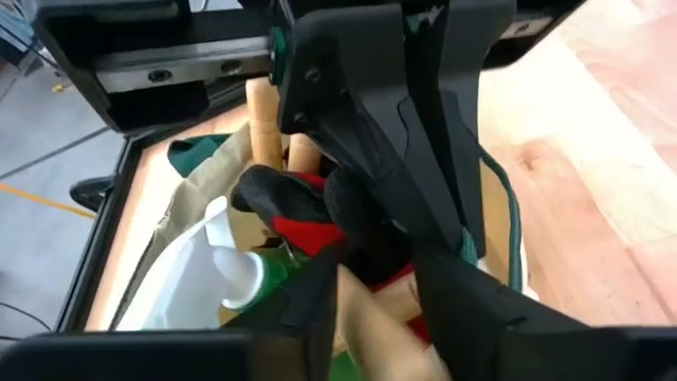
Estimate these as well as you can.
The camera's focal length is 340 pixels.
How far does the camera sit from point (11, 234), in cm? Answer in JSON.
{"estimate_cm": 233.9}

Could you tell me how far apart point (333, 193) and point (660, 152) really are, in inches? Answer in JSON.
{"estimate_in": 9.4}

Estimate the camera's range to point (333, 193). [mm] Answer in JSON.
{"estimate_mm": 115}

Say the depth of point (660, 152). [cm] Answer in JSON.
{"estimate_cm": 22.2}

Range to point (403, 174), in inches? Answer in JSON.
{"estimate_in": 3.9}

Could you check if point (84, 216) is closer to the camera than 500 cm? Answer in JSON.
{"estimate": true}

